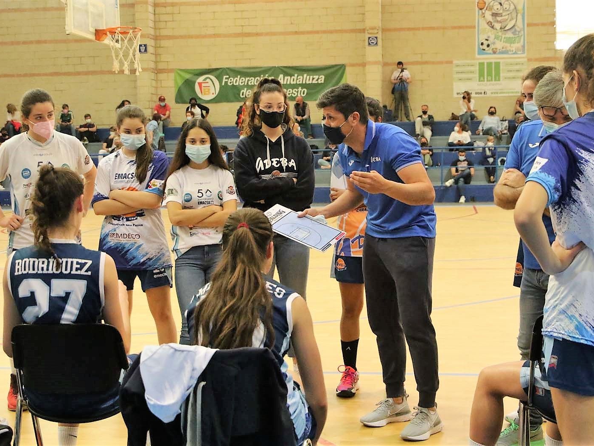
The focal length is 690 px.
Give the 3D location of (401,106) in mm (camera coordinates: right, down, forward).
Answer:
(2969, -3307, 19564)

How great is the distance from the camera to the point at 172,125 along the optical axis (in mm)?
20617

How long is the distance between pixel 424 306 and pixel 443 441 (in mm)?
707

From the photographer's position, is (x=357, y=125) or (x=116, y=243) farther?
(x=116, y=243)

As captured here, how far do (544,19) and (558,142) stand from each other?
755 inches

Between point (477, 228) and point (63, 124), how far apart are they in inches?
465

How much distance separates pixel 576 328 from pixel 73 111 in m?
20.7

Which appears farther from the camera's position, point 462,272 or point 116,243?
point 462,272

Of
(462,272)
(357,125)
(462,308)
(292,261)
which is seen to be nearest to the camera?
(357,125)

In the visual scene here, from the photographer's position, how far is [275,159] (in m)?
4.31

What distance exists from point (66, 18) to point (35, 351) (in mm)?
12895

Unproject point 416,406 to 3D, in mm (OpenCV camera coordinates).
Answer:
(681, 1044, 3915)

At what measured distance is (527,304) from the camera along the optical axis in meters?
3.29

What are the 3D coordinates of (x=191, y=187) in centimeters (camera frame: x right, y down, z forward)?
(-63, -21, 416)

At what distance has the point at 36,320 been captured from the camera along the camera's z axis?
9.26 feet

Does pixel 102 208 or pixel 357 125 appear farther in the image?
pixel 102 208

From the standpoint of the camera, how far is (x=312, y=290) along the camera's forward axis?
7479 mm

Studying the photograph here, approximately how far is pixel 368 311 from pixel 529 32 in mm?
17572

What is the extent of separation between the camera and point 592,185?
1.93m

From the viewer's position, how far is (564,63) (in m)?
2.03

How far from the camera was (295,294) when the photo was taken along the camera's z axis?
237 centimetres

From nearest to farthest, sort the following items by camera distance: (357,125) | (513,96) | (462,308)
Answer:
(357,125) → (462,308) → (513,96)

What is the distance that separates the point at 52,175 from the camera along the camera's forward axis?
9.28 feet
